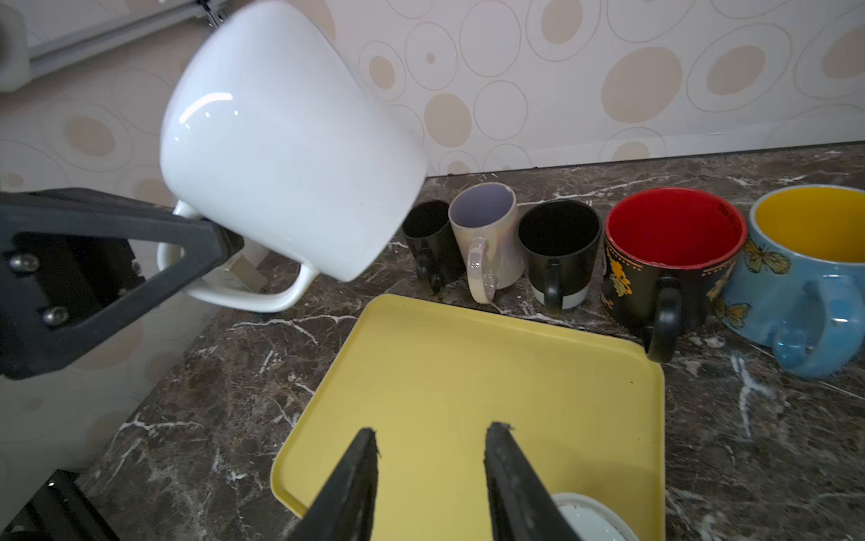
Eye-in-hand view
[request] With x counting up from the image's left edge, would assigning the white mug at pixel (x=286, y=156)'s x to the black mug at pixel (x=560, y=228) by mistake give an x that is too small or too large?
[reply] Too small
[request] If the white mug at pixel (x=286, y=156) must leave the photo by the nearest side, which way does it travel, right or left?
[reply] Left
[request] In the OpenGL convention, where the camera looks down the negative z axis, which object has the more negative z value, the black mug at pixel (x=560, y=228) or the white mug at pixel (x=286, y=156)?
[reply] The black mug
